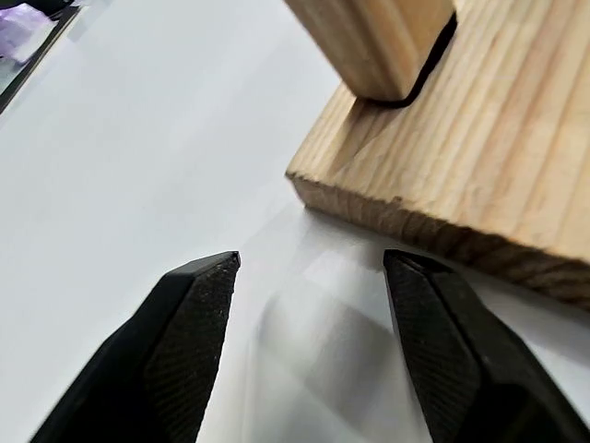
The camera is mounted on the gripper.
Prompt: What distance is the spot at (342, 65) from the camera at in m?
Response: Around 0.09 m

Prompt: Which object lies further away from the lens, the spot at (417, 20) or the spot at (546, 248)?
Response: The spot at (417, 20)

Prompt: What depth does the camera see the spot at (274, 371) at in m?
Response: Around 0.10 m

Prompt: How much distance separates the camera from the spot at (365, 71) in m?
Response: Around 0.09 m

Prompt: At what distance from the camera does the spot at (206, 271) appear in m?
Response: Around 0.08 m

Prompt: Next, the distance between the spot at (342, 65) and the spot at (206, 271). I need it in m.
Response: Around 0.08 m

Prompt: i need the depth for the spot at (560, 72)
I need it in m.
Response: Around 0.08 m

